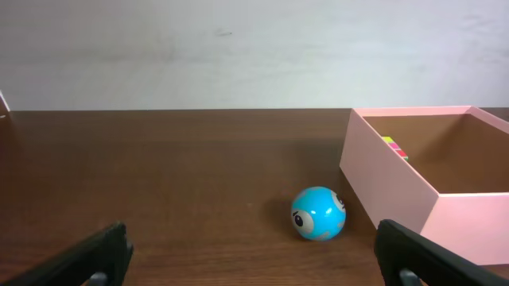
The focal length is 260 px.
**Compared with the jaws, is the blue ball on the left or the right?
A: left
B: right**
B

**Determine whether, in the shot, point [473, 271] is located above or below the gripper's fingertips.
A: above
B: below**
B

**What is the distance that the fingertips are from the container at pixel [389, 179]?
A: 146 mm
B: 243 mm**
B

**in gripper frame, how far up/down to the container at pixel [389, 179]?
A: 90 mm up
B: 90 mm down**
B

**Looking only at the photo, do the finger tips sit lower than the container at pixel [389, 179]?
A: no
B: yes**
B

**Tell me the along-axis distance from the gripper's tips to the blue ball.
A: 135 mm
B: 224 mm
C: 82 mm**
A

